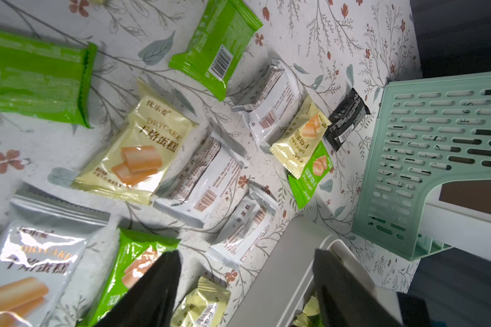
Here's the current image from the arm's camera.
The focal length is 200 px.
* **closer to fingertips, the mint-green file organizer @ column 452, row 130 vs the bright green cookie packet @ column 319, row 165:** the bright green cookie packet
* **distance from camera to the white packet @ column 249, row 222:** 8.3 inches
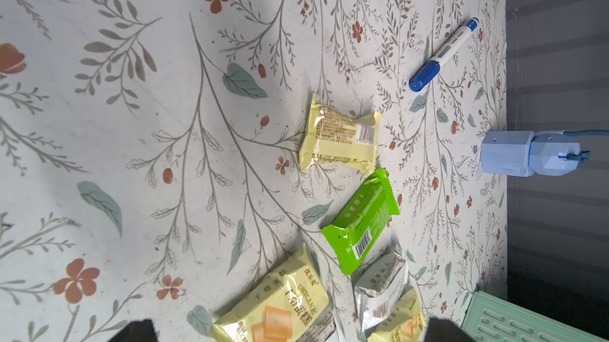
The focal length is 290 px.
* **closer to fingertips, the white packet @ column 376, row 295 vs the pale yellow pillow-shaped foil packet @ column 276, row 311:** the pale yellow pillow-shaped foil packet
